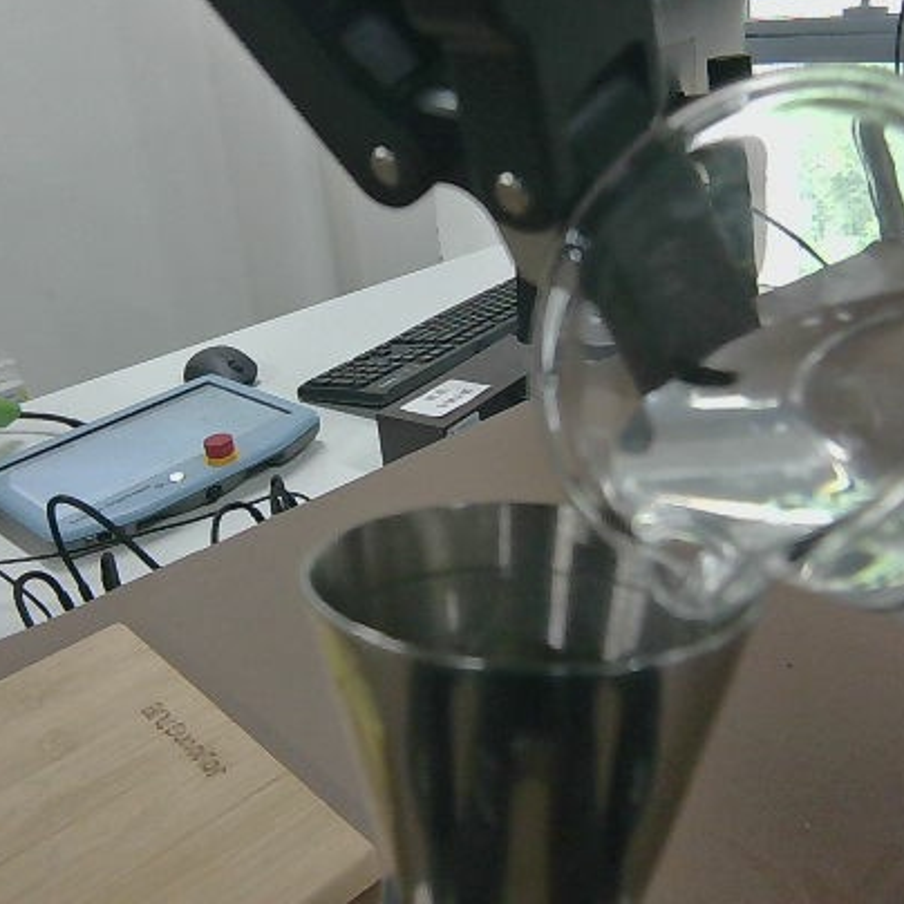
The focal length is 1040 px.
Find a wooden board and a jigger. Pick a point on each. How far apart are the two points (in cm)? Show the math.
Wooden board: pixel (88, 779), depth ≈ 47.4 cm
Jigger: pixel (524, 692), depth ≈ 8.6 cm
Difference across the image ≈ 22.5 cm
Depth difference = 47.4 - 8.6 = 38.8 cm
Straight-line distance = sqrt(difference across the image^2 + depth difference^2) = sqrt(22.5^2 + 38.8^2) = 44.9 cm
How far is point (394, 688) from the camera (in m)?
0.094
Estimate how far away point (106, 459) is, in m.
1.044
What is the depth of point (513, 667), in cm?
8.6
